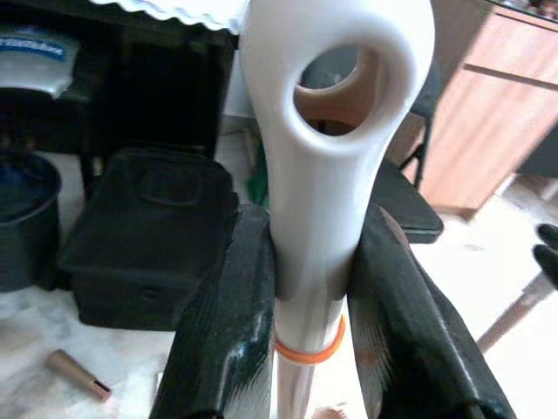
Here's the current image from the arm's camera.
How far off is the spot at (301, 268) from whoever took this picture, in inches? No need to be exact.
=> 3 inches
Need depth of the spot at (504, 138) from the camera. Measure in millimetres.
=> 1355 millimetres
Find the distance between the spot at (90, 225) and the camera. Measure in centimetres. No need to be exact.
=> 83 centimetres
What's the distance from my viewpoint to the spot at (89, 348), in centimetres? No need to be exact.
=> 83 centimetres
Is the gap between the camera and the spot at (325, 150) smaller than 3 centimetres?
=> no
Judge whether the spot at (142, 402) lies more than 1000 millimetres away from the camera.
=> no
